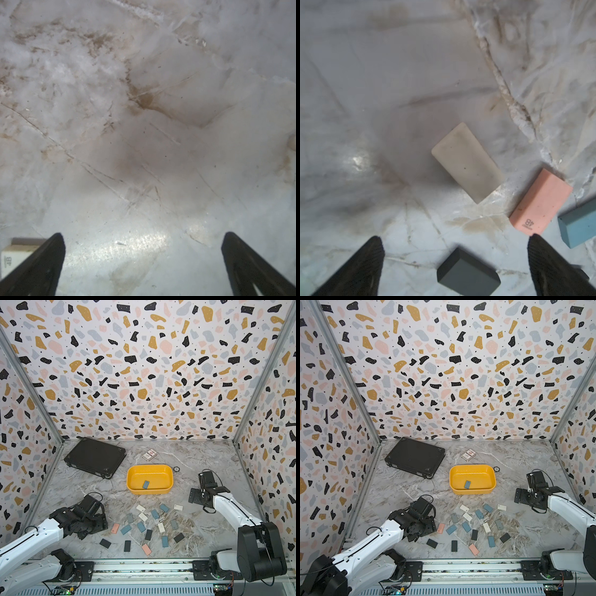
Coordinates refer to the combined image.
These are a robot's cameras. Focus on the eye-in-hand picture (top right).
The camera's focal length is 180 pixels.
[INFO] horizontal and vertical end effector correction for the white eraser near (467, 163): 1 cm to the right, 3 cm up
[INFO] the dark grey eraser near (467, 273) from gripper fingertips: 5 cm
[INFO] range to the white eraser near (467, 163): 11 cm
